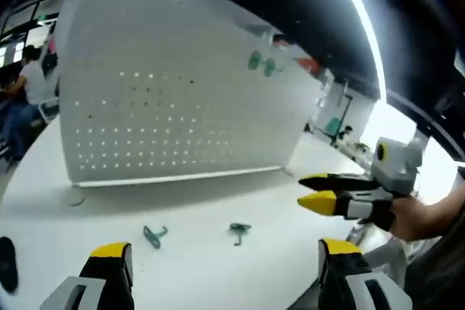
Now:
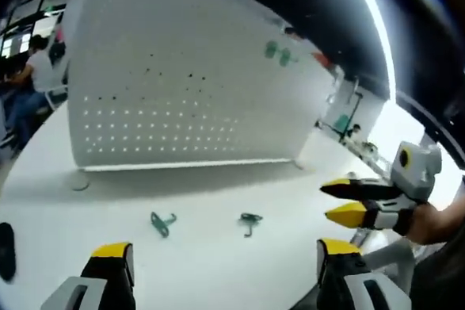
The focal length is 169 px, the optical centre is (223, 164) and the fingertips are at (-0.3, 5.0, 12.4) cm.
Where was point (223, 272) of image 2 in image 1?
[215, 280]
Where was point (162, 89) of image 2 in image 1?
[150, 104]
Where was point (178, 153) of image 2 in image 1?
[167, 167]
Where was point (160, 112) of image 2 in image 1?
[148, 128]
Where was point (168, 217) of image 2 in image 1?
[159, 230]
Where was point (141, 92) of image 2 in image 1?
[129, 108]
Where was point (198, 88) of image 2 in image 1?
[184, 102]
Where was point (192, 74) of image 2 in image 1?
[178, 89]
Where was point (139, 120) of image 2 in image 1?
[128, 137]
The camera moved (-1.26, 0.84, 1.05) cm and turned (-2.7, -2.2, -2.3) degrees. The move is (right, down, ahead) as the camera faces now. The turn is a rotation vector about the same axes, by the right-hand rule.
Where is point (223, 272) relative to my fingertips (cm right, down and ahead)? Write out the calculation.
Match in image 1: (215, 280)
Lens distortion: too large to triangulate
Depth ≈ 21.1 cm
Right of the camera ≈ 0.1 cm
Down from the camera ≈ 15.8 cm
Offset = (right, down, depth) - fingertips = (0.1, 15.8, 21.1) - (-0.3, 5.0, 12.4) = (0.4, 10.8, 8.7) cm
Would the fingertips close on that exact spot? no
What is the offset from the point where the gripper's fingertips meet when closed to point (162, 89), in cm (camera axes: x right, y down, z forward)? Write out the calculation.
Match in image 1: (150, 104)
Lens distortion: too large to triangulate
Depth ≈ 25.8 cm
Right of the camera ≈ -10.5 cm
Down from the camera ≈ -13.0 cm
Offset = (right, down, depth) - fingertips = (-10.5, -13.0, 25.8) - (-0.3, 5.0, 12.4) = (-10.2, -18.0, 13.4) cm
Would the fingertips close on that exact spot? no
